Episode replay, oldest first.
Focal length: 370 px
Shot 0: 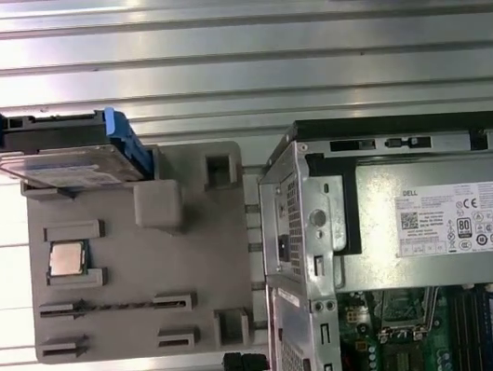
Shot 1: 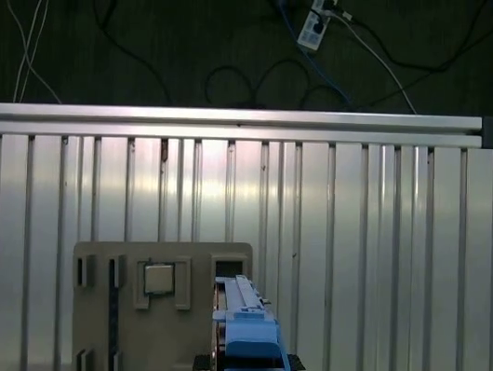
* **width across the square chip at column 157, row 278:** 31 millimetres
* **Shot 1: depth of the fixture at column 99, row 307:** 426 millimetres
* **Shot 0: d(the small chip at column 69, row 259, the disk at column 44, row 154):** 155 millimetres
